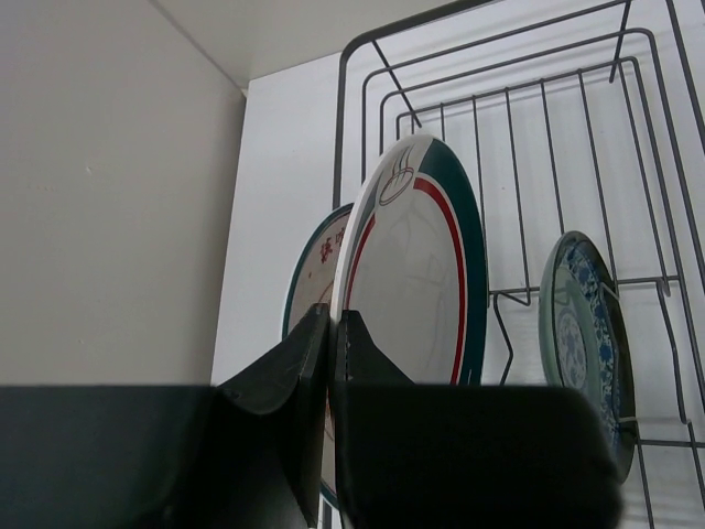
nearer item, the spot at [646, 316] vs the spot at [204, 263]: The spot at [646, 316]
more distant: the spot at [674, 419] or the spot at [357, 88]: The spot at [357, 88]
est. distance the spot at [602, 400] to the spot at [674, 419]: 5.8 centimetres
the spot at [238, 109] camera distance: 59.1 centimetres
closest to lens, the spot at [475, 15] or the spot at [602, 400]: The spot at [602, 400]
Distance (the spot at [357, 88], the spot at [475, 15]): 14.4 centimetres
